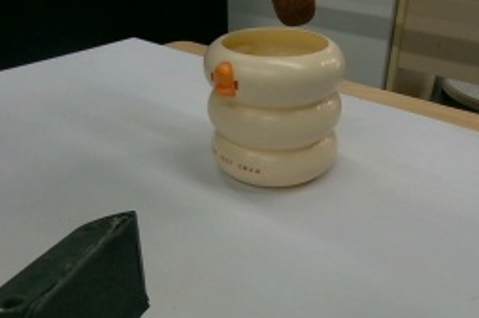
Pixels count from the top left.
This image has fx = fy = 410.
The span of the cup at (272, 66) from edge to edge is 9.6 cm.
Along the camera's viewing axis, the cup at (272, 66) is 25.9 cm out.
